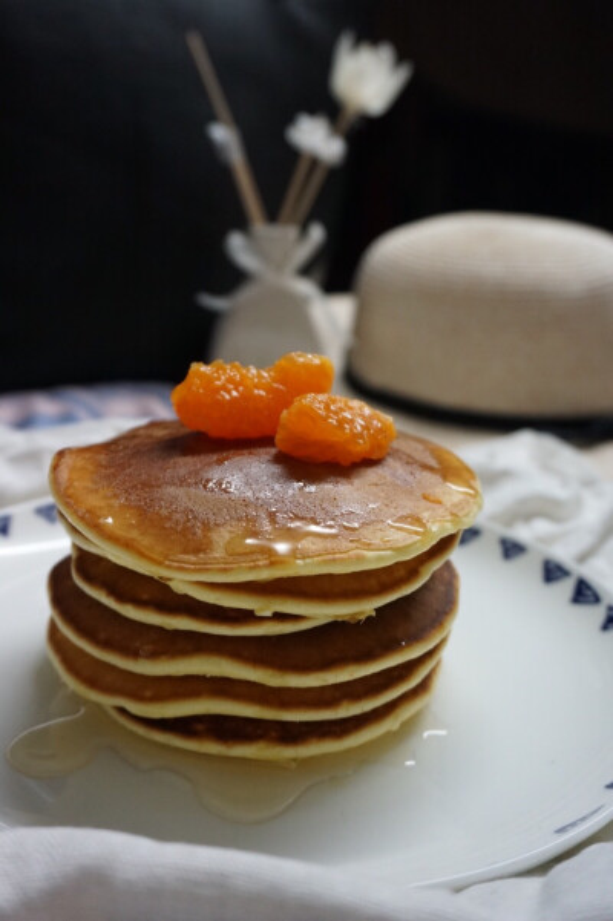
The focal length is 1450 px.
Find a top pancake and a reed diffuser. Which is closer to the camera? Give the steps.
Top pancake: pixel (256, 504), depth ≈ 36.1 cm
Reed diffuser: pixel (290, 233), depth ≈ 69.9 cm
Compare the depths: 36.1 < 69.9
Closer to the camera: top pancake
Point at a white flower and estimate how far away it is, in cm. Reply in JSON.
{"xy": [367, 75], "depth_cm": 66.8}
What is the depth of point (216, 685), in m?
0.362
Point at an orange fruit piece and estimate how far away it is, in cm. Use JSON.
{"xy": [247, 394], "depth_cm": 39.4}
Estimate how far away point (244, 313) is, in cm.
71.9
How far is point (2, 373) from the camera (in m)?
0.743
